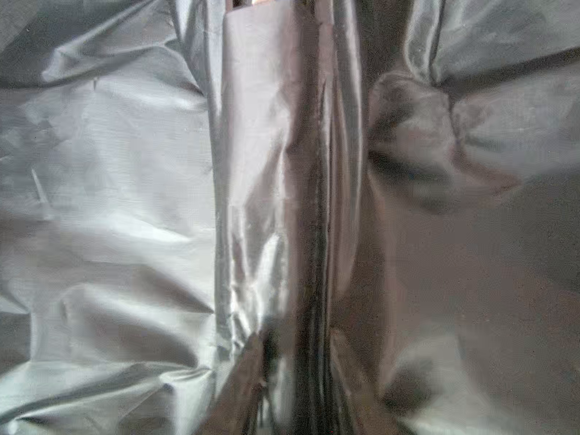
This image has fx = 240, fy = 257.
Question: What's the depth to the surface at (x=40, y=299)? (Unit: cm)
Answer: It's roughly 15.5 cm from the lens.

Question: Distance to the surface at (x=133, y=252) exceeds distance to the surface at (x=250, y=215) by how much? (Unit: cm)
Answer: by 4.8 cm

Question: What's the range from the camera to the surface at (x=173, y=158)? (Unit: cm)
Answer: 16.7 cm from the camera.

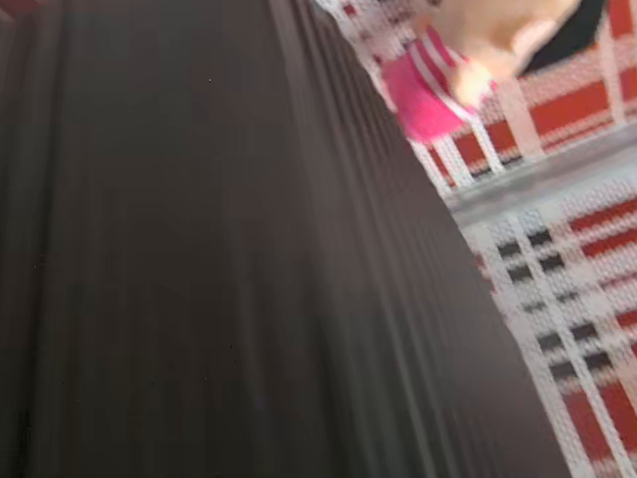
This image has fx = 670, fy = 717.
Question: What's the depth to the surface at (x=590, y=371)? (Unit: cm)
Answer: It's roughly 84.6 cm from the lens.

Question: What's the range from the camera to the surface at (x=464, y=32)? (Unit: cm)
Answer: 54.7 cm from the camera.

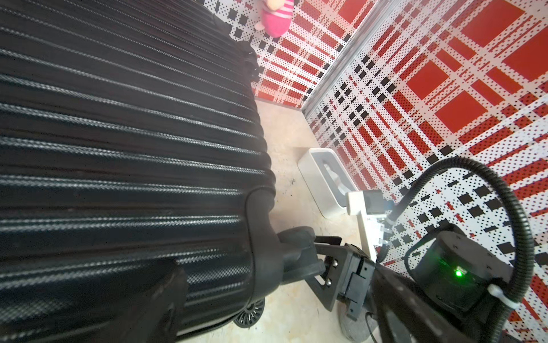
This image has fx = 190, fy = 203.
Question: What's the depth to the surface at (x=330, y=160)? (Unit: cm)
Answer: It's roughly 60.8 cm from the lens.

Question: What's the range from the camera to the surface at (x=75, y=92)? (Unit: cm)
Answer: 11.5 cm from the camera.

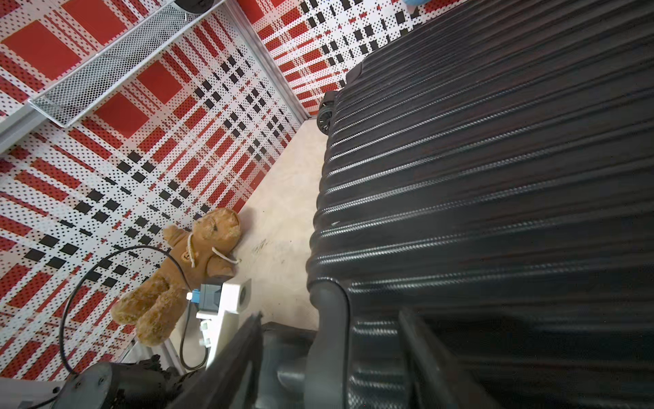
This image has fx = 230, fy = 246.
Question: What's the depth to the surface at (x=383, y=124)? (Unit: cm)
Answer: It's roughly 22.1 cm from the lens.

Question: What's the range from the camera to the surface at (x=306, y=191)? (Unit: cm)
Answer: 60.2 cm from the camera.

